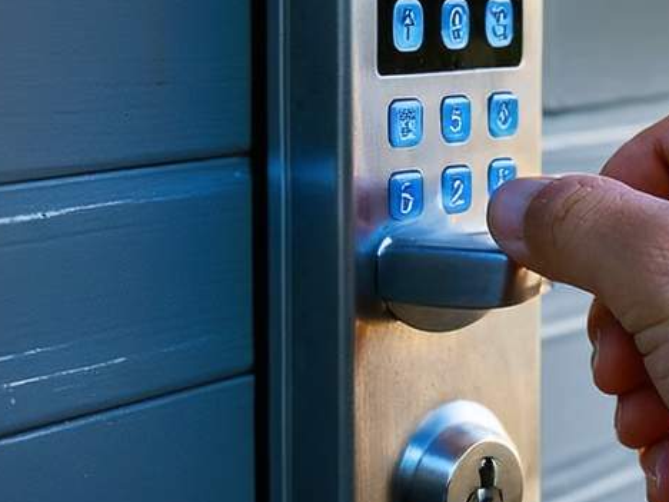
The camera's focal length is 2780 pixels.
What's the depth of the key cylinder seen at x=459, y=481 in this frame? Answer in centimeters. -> 64.6 cm
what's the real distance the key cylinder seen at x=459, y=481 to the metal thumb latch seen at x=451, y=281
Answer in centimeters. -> 5.5 cm
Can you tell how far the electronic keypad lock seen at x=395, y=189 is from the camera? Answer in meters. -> 0.630 m
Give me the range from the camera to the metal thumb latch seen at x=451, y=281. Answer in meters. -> 0.618 m
